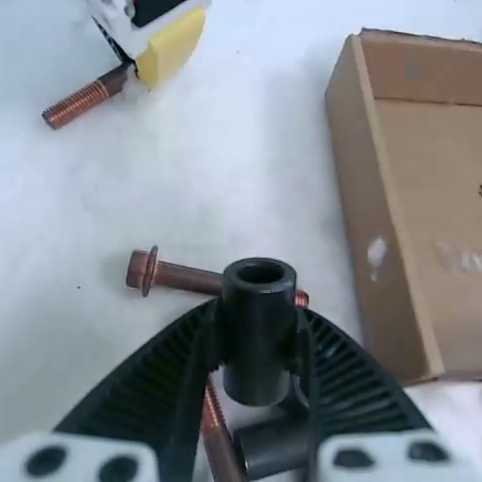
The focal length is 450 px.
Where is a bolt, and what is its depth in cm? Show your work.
Position in the image: (62, 112)
Endpoints: (46, 122), (126, 74)
Size in the image = sqrt((126 - 46)^2 + (122 - 74)^2) = 93 px
Real size ≈ 3.8 cm
Depth = focal length * real size / size in the image = 450 * 3.8 / 93 = 18.4 cm
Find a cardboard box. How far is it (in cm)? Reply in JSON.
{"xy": [457, 135], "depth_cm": 24.6}
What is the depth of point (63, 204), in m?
0.186
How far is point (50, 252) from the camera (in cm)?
17.7
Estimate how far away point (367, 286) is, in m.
0.190
